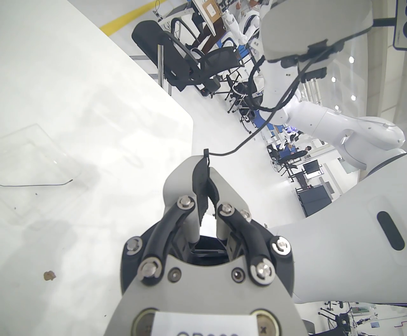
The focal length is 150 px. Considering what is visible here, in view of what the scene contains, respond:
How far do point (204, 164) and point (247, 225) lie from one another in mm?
57

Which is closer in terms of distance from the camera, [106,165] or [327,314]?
[106,165]

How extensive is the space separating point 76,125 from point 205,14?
213.0 cm

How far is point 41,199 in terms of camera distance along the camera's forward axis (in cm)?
19.3

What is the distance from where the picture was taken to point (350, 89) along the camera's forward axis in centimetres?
417.8

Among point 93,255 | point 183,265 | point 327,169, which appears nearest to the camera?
point 183,265

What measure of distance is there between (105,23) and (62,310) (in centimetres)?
223.8

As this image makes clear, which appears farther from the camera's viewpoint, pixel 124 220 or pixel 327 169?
pixel 327 169

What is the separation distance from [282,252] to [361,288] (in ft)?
1.303

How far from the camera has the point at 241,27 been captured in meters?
1.968

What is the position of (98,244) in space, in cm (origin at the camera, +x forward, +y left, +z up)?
(22.9, 17.0, -11.9)

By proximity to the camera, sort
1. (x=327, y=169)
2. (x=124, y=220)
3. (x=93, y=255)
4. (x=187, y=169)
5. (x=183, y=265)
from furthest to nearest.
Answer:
(x=327, y=169) > (x=124, y=220) > (x=93, y=255) > (x=187, y=169) > (x=183, y=265)

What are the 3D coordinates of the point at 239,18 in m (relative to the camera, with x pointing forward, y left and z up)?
(1.989, -0.445, 2.069)

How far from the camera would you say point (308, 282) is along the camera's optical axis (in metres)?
0.351

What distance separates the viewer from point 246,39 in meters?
1.930

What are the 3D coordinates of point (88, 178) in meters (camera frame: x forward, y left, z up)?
(0.253, 0.204, -0.017)

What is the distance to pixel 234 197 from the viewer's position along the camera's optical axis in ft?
0.321

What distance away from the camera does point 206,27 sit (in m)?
1.821

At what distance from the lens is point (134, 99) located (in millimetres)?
417

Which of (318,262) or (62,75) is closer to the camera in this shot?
(62,75)

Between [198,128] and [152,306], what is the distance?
7.964ft

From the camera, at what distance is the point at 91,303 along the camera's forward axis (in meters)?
0.192

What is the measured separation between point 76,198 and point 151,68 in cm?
182.1
